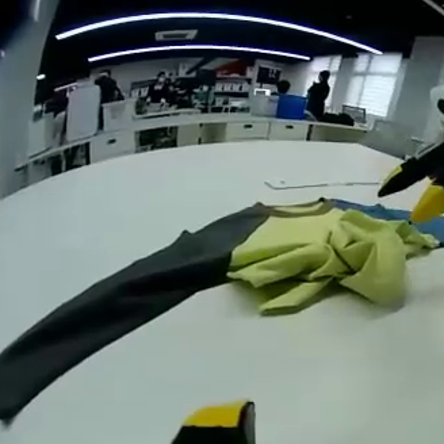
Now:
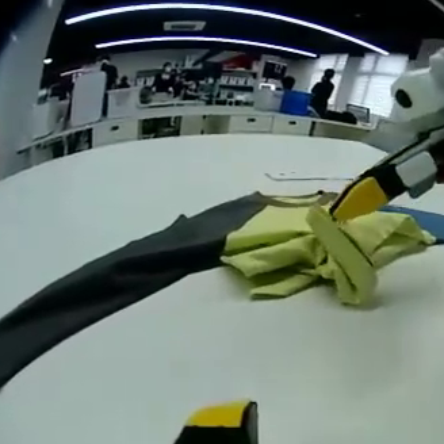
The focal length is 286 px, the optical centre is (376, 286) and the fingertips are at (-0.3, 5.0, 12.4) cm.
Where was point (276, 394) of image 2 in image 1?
[282, 403]
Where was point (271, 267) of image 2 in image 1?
[280, 276]
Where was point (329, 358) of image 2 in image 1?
[341, 366]
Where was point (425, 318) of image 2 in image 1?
[434, 321]
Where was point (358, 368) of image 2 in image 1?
[369, 375]
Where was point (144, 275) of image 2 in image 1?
[151, 295]
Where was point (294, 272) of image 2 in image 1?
[302, 281]
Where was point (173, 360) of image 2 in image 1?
[187, 379]
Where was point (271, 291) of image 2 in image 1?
[281, 303]
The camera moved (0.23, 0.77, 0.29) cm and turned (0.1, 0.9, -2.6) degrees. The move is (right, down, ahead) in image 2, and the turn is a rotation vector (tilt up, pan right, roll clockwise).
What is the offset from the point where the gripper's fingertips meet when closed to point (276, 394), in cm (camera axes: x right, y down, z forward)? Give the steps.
In image 1: (282, 403)
Lens distortion: too large to triangulate
Depth ≈ 16.7 cm
Right of the camera ≈ -6.4 cm
Down from the camera ≈ 7.0 cm
Offset = (right, down, depth) − fingertips = (-6.4, 7.0, 16.7) − (-0.3, 5.0, 12.4) = (-6.1, 2.0, 4.3) cm
Would the fingertips close on that exact spot? no
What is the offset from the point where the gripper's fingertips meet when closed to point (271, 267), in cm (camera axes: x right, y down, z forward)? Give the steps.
In image 1: (280, 276)
Lens distortion: small
Corrected for the turn = (280, 276) rotated by (-0.1, -0.9, 2.6) degrees = (276, 272)
Disparity in x = 276 − 271 = 5 px, too small to triangulate
Depth ≈ 24.4 cm
Right of the camera ≈ -9.4 cm
Down from the camera ≈ -1.7 cm
Offset = (right, down, depth) − fingertips = (-9.4, -1.7, 24.4) − (-0.3, 5.0, 12.4) = (-9.1, -6.7, 12.0) cm
Would the fingertips close on that exact spot? no
